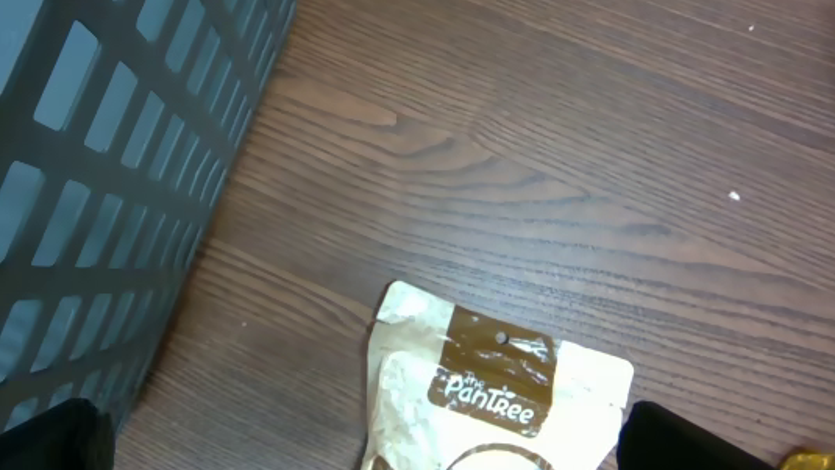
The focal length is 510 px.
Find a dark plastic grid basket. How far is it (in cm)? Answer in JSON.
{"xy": [56, 85], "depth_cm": 13.0}
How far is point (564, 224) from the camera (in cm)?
32.1
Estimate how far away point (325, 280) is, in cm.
32.7
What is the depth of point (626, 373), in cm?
30.7
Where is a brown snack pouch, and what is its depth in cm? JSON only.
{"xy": [497, 400], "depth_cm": 29.9}
